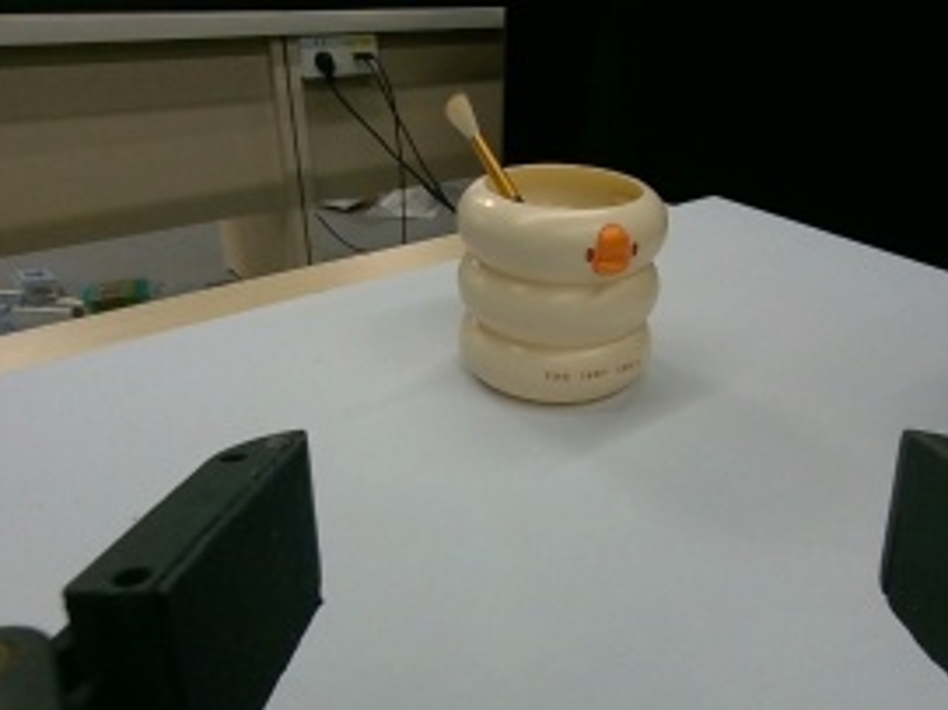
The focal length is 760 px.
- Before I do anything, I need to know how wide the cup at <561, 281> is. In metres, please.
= 0.099
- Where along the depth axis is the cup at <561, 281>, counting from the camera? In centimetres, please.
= 34.9
